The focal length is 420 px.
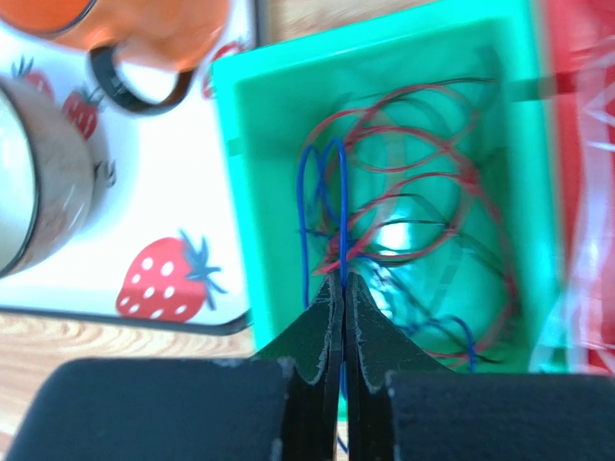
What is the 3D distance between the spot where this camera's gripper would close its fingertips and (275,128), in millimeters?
82

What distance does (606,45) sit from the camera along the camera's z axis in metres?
0.175

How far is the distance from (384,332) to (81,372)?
0.067 m

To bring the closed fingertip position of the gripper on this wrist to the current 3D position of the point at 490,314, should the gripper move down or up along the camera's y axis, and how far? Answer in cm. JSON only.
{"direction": "down", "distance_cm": 2.3}

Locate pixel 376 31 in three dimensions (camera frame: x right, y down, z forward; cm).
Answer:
(2.4, -7.0, 14.3)

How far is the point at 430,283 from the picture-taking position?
8.61 inches

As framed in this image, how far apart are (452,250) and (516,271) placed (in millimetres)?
33

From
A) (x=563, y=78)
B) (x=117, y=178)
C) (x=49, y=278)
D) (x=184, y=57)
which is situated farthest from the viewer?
(x=49, y=278)

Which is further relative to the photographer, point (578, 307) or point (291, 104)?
point (291, 104)

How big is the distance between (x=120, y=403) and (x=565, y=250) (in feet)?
0.446

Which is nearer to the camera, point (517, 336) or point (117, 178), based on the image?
point (517, 336)

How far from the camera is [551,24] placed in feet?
0.395

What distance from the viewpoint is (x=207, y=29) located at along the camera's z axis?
0.774 ft

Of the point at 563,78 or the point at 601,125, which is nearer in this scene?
the point at 563,78

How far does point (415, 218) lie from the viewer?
218 mm

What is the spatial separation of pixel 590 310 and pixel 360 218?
4.85 inches

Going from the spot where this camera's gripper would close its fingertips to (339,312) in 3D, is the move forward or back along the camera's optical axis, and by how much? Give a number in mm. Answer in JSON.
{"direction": "back", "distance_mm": 44}

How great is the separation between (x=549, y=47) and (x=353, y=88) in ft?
0.296

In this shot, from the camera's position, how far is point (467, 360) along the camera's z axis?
21.1 cm

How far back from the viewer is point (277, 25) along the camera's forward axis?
0.241 m

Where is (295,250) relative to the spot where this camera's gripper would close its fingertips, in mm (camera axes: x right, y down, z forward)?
(-19, -11, 49)

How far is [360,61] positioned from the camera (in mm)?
156

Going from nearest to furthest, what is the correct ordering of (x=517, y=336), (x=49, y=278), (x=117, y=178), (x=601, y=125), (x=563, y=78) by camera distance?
(x=563, y=78) → (x=601, y=125) → (x=517, y=336) → (x=117, y=178) → (x=49, y=278)

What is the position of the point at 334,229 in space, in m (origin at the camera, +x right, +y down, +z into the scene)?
(0.015, -0.001, 0.231)

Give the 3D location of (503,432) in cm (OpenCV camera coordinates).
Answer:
(1.4, 1.5, 2.8)

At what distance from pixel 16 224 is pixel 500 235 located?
1.031 feet

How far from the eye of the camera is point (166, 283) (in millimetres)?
290
